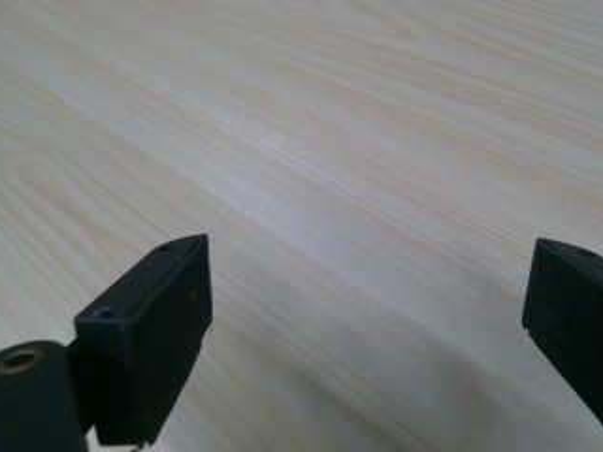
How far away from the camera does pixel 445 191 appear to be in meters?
0.15

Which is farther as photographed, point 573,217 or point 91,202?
point 91,202

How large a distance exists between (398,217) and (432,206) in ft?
0.05

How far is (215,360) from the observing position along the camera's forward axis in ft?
0.43

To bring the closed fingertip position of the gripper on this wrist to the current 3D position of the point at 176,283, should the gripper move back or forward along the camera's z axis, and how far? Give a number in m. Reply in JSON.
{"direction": "back", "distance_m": 0.032}

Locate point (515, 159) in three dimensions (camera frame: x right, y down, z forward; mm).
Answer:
(86, -27, 159)

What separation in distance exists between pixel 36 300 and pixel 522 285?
167 mm

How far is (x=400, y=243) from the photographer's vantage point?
0.14 metres

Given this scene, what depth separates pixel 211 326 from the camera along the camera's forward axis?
0.448 feet

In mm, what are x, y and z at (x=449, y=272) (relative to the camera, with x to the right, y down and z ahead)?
(51, 16, 138)

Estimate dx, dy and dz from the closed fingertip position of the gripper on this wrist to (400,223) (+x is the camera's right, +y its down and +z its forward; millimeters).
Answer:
(21, -7, 38)

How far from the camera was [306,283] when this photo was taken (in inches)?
5.56

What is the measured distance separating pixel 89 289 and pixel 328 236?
86 mm

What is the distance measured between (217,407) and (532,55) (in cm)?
20.4

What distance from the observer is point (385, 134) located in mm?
173

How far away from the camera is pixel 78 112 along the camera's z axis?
0.20 meters

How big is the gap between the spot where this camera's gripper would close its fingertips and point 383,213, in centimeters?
4.5

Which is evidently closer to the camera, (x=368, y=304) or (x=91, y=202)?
(x=368, y=304)

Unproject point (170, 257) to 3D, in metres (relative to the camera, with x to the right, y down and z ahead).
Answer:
(-0.026, 0.006, 0.085)

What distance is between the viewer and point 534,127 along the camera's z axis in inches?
6.57

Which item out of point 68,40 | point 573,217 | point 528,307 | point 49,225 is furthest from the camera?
point 68,40

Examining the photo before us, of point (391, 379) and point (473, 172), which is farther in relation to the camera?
point (473, 172)

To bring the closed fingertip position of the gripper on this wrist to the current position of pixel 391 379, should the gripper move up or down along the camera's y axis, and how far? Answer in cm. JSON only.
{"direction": "down", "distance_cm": 4.0}

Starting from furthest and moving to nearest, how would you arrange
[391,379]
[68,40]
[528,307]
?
[68,40], [391,379], [528,307]

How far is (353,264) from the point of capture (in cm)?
14.3

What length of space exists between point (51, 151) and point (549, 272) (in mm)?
195

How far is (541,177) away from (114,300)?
0.502 ft
